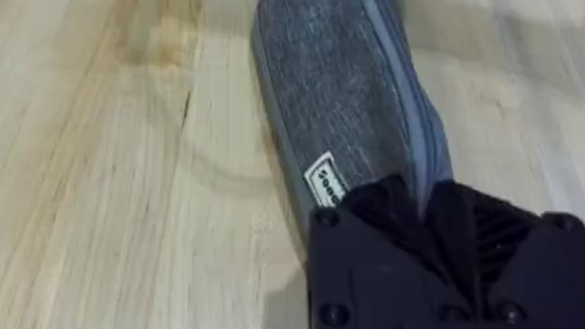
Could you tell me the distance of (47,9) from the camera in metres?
0.334

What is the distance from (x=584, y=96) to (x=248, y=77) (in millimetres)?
242

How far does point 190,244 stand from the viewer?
0.255 meters

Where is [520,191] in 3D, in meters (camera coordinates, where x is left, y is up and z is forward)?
(-0.140, -0.017, 0.295)

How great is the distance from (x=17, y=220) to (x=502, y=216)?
0.761ft

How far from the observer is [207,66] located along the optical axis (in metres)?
0.321

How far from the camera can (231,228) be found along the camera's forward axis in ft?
0.858

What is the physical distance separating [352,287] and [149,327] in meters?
0.150

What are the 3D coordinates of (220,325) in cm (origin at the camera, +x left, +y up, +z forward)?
(3.4, -7.7, 23.5)

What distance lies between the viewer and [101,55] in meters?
0.317

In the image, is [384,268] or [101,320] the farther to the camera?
[101,320]

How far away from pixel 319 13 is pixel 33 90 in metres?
0.185

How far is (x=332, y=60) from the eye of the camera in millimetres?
227

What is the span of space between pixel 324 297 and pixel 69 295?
171 mm

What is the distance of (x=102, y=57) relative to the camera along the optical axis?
1.037 feet

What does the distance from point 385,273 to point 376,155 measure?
0.098 m

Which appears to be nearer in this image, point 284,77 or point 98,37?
point 284,77

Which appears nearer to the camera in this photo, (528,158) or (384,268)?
(384,268)

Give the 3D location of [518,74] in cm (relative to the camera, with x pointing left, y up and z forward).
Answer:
(-16.5, 6.6, 35.0)

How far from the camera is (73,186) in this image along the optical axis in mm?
265

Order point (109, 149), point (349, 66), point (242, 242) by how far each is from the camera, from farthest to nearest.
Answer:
point (109, 149) > point (242, 242) > point (349, 66)

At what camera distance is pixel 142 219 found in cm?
25.9

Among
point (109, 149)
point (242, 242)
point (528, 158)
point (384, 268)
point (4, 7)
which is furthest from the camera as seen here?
point (4, 7)
